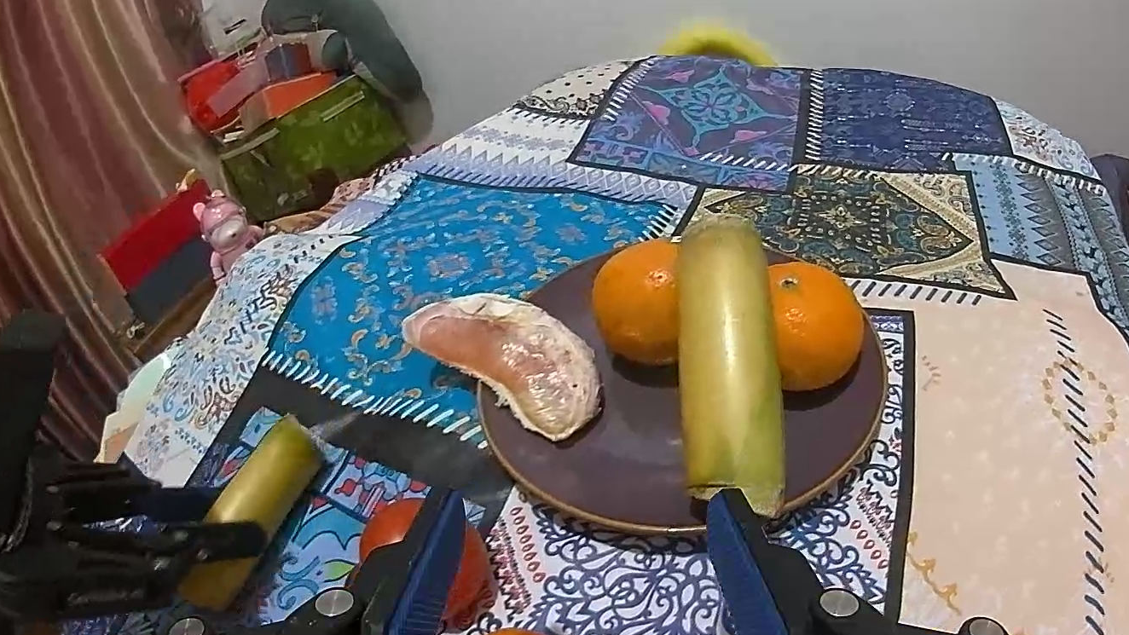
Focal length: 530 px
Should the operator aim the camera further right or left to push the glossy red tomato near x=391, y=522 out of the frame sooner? Right.
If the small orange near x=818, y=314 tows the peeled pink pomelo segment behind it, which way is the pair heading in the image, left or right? Right.
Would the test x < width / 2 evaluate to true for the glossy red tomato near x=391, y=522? Yes.
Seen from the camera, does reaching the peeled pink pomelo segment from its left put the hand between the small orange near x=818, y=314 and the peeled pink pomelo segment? No.
